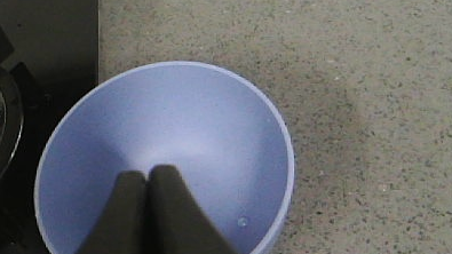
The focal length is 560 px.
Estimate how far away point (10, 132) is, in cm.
43.8
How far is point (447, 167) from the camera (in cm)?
35.2
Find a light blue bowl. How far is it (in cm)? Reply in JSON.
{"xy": [192, 116], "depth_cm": 39.6}
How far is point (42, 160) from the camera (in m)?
0.337
